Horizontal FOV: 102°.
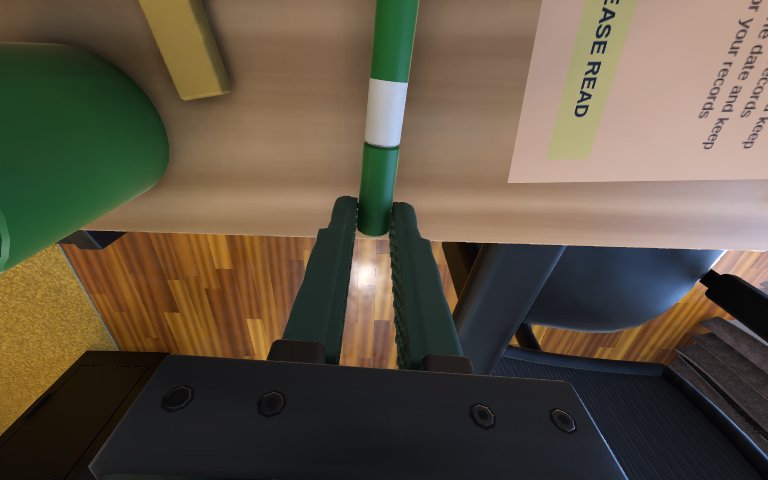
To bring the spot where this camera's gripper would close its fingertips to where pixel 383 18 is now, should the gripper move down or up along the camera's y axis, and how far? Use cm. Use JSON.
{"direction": "up", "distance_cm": 6.7}

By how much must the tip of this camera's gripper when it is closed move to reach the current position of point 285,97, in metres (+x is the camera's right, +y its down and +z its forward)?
(-0.049, -0.065, 0.008)

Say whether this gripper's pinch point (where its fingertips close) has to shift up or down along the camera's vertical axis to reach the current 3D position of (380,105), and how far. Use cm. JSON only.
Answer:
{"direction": "up", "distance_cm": 4.1}

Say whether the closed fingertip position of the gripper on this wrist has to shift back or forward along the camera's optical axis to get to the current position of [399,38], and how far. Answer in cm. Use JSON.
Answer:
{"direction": "back", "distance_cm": 5.0}

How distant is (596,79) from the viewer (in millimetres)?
170

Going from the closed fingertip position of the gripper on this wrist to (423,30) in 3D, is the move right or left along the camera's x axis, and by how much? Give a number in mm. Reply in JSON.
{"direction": "right", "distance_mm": 25}

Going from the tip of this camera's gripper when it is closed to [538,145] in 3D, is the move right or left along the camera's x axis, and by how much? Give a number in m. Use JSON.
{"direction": "right", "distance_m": 0.098}

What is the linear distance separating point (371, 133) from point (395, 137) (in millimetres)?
11

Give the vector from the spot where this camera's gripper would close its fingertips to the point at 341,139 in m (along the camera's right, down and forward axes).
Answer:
(-0.020, -0.046, 0.019)

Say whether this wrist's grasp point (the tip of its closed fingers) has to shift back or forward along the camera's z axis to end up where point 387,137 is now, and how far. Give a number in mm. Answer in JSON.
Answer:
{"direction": "back", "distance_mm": 33}

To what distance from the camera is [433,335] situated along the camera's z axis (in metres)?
0.085

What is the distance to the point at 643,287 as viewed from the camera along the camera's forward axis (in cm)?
57.1

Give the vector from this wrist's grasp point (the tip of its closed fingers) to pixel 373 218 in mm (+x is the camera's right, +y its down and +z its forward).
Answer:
(0, 4, -14)

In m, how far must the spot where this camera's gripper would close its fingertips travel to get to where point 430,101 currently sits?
0.071

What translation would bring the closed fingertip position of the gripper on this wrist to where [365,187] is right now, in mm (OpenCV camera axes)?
(-3, -11, -20)

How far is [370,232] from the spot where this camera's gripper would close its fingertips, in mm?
15

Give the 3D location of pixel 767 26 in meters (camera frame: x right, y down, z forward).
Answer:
(0.193, -0.107, 0.158)

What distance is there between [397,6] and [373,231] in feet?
0.299

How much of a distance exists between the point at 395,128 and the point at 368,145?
14 millimetres

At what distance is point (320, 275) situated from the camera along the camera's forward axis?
101mm
